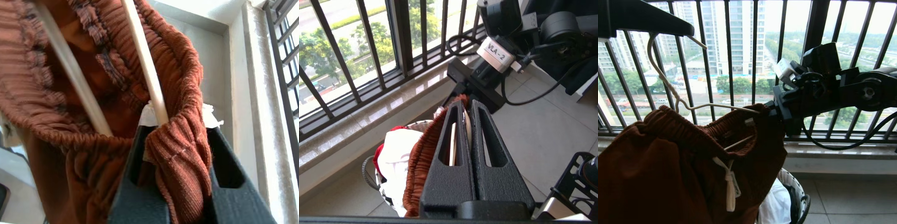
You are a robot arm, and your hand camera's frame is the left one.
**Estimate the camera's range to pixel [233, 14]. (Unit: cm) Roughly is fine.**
136 cm

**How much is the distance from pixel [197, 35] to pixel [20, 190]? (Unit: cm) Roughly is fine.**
123 cm

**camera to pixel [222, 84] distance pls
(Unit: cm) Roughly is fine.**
129 cm

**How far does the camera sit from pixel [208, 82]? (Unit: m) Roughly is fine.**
1.29 m

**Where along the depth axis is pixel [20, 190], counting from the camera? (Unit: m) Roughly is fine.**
0.59 m

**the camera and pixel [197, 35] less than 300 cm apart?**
Yes

